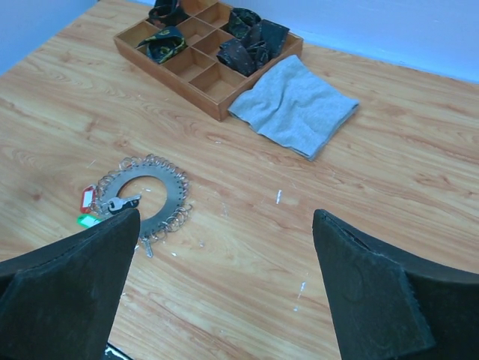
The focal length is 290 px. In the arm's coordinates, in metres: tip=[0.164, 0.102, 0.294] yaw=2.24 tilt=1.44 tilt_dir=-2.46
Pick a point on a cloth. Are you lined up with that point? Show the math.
Cloth: pixel (292, 106)
Going straight down, the gripper lands at: (242, 308)
Offset right in the picture ≈ 0.096 m
Offset up in the picture ≈ 0.346 m
Picture right, in the arm's axes = (cos(yaw), sin(yaw)) = (cos(2.24), sin(2.24)) = (-0.620, 0.784)
Picture up, in the arm's axes = (-sin(yaw), cos(yaw)) = (-0.784, -0.620)
Move = offset right × picture right + offset up × picture up = 0.096 × (-0.620, 0.784) + 0.346 × (-0.784, -0.620) = (-0.331, -0.139) m
Target = tip + move = (0.164, 0.102) + (-0.331, -0.139) = (-0.167, -0.037) m
Length of the move = √((-0.331)² + (-0.139)²) = 0.359 m
Lined up (within 0.02 m)? 0.359 ≥ 0.02, so no
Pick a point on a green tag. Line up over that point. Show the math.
Green tag: pixel (85, 220)
Going straight down, the gripper lands at: (242, 308)
Offset right in the picture ≈ -0.255 m
Offset up in the picture ≈ 0.132 m
Picture right, in the arm's axes = (cos(yaw), sin(yaw)) = (cos(2.24), sin(2.24)) = (-0.620, 0.784)
Picture up, in the arm's axes = (-sin(yaw), cos(yaw)) = (-0.784, -0.620)
Move = offset right × picture right + offset up × picture up = -0.255 × (-0.620, 0.784) + 0.132 × (-0.784, -0.620) = (0.055, -0.282) m
Target = tip + move = (0.164, 0.102) + (0.055, -0.282) = (0.219, -0.180) m
Length of the move = √(0.055² + (-0.282)²) = 0.287 m
Already lined up (within 0.02 m)? 0.287 ≥ 0.02, so no
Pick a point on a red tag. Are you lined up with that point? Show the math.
Red tag: pixel (90, 191)
Going straight down, the gripper lands at: (242, 308)
Offset right in the picture ≈ -0.262 m
Offset up in the picture ≈ 0.187 m
Picture right, in the arm's axes = (cos(yaw), sin(yaw)) = (cos(2.24), sin(2.24)) = (-0.620, 0.784)
Picture up, in the arm's axes = (-sin(yaw), cos(yaw)) = (-0.784, -0.620)
Move = offset right × picture right + offset up × picture up = -0.262 × (-0.620, 0.784) + 0.187 × (-0.784, -0.620) = (0.016, -0.321) m
Target = tip + move = (0.164, 0.102) + (0.016, -0.321) = (0.180, -0.219) m
Length of the move = √(0.016² + (-0.321)²) = 0.321 m
Lined up (within 0.02 m)? 0.321 ≥ 0.02, so no
